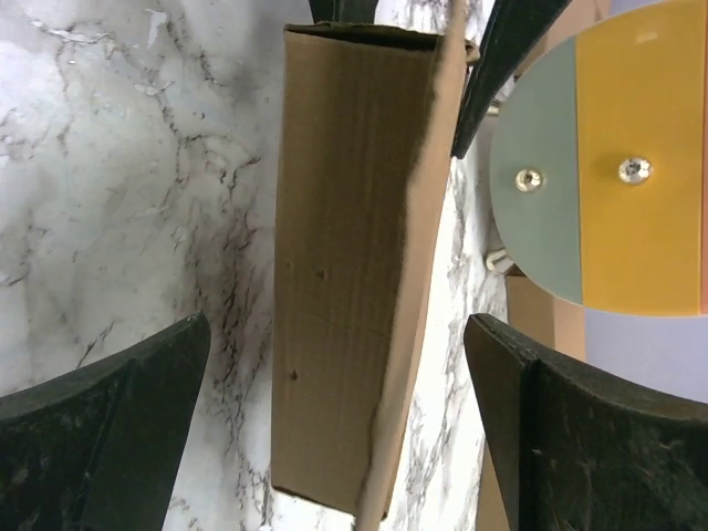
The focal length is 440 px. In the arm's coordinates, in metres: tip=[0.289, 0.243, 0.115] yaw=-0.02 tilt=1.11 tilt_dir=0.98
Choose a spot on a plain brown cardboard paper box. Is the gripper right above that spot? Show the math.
Plain brown cardboard paper box: pixel (357, 80)
Spot straight below the gripper: (336, 320)
Gap right in the picture: about -0.023 m (as if seen from straight overhead; perspective puts the point's pixel right of the landing spot)
Gap up in the picture: about 0.068 m
Picture right, in the arm's axes = (cos(yaw), sin(yaw)) = (cos(-0.02), sin(-0.02)) = (1.000, -0.020)
Picture up, in the arm's axes = (-sin(yaw), cos(yaw)) = (0.020, 1.000)
Move = gap right * picture right + gap up * picture up = -0.023 * (1.000, -0.020) + 0.068 * (0.020, 1.000) = (-0.022, 0.068) m
Target = tip + move = (0.289, 0.243) + (-0.022, 0.068) = (0.267, 0.311) m
Distance to move = sqrt((-0.022)^2 + 0.068^2) = 0.071 m
Lined up (within 0.02 m)? 0.071 >= 0.02, so no
